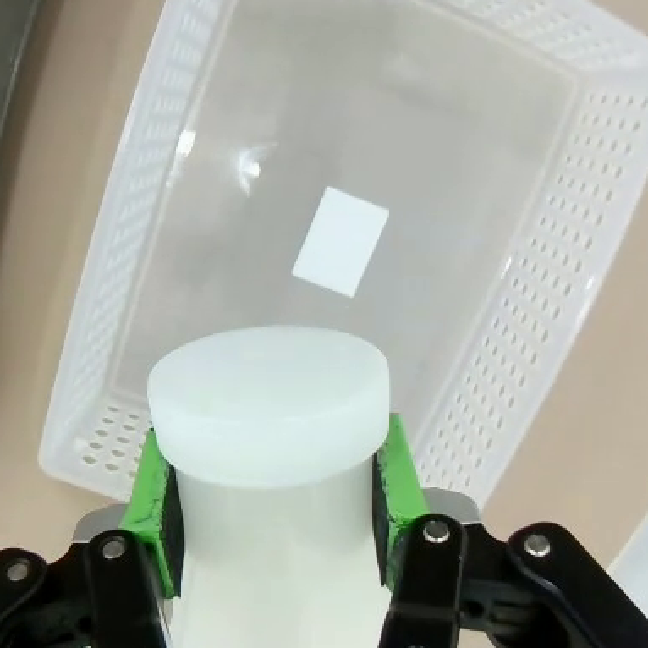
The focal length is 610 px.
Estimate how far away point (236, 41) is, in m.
0.28
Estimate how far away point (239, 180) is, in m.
0.30
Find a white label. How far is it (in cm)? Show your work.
Pixel: (340, 239)
Edges: (322, 286), (358, 198)
Span in pixels = sqrt((358 - 322)^2 + (286 - 198)^2) = 95 px
Real span ≈ 5.0 cm
Distance = focal length * real span / span in pixels = 610 * 5.0 / 95 = 32.1 cm
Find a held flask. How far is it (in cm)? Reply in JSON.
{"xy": [268, 393], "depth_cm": 12.5}
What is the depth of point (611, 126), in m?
0.25
